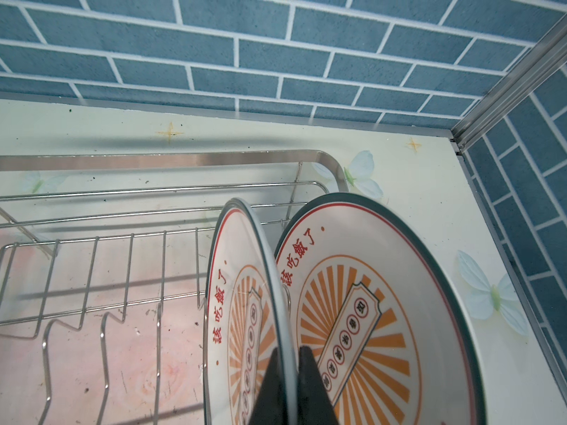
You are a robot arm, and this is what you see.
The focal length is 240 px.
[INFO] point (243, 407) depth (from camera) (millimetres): 154
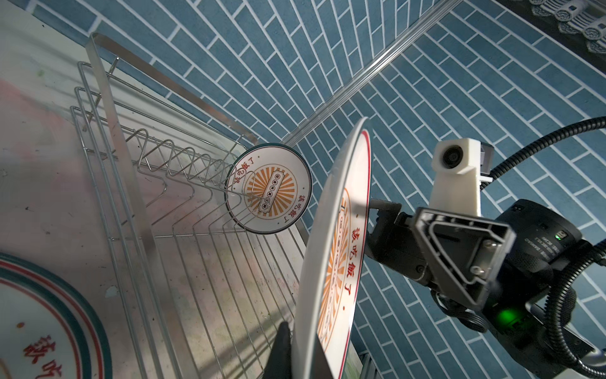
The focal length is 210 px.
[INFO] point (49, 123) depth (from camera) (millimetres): 252
